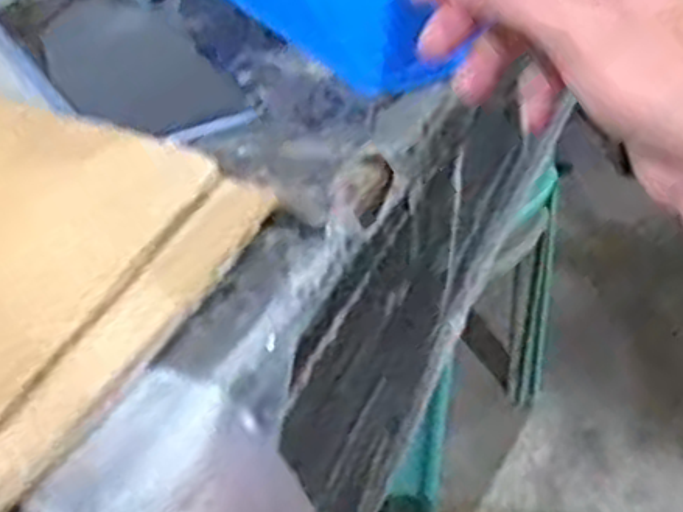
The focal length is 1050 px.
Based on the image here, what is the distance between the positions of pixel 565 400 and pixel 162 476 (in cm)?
109.3

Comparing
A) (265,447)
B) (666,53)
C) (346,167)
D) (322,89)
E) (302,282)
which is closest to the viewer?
(666,53)

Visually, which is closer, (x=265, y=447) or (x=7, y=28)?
(x=265, y=447)

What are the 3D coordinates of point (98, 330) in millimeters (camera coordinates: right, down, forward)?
(-80, 24, 378)

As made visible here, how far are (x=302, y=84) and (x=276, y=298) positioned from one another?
16.0 cm

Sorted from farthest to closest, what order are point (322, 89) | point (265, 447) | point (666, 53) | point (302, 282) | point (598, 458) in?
1. point (598, 458)
2. point (322, 89)
3. point (302, 282)
4. point (265, 447)
5. point (666, 53)

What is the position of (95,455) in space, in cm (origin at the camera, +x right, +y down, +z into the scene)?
(-7.3, 6.0, 34.5)

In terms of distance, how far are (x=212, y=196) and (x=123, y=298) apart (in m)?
0.06

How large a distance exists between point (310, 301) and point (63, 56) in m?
0.22

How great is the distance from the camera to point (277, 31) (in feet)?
1.87

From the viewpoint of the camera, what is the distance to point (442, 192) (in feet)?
1.85

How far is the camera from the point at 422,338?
0.61 m

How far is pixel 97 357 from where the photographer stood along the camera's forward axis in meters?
0.37

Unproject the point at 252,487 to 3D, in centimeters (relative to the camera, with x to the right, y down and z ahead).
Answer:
(-2.8, 7.6, 36.3)

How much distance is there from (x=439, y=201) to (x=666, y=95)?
9.53 inches

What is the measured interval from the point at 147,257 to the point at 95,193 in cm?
3.8

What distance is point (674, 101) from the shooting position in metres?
0.33

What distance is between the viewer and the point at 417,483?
1.23m

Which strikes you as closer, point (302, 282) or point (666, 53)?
point (666, 53)

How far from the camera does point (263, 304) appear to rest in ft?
1.30

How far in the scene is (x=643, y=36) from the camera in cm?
32.4

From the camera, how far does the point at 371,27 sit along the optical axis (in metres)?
0.51

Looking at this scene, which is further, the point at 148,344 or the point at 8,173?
the point at 8,173
